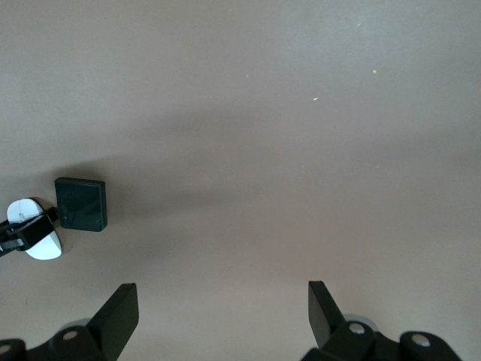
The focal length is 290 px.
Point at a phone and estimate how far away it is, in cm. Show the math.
Pixel: (81, 204)
Endpoints: (57, 204), (105, 204)
Size in pixels = 105 - 57 = 48 px
True size ~ 7.6 cm
Depth = focal length * true size / size in pixels = 290 * 7.6 / 48 = 45.9 cm
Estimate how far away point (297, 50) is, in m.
0.381
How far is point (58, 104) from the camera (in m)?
0.417
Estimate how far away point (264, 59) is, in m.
0.386
